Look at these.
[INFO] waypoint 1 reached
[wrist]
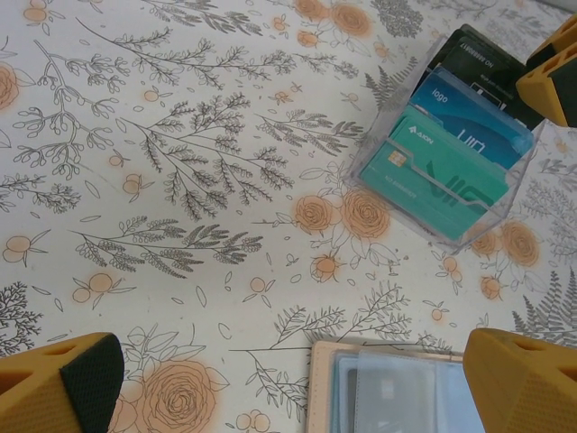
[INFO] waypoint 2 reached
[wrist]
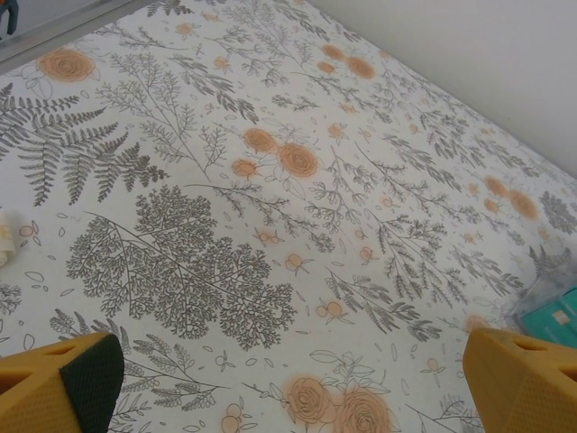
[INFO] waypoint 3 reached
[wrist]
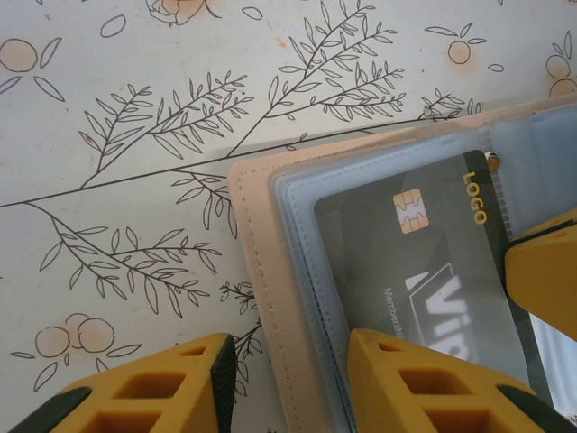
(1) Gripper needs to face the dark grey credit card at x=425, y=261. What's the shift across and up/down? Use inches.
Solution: right 1.4 / up 0.7
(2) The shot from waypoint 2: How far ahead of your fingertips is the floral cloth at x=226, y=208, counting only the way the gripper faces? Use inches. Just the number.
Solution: 7.5
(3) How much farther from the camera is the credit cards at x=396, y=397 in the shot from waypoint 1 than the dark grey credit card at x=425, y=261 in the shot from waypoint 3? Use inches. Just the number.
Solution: 4.9
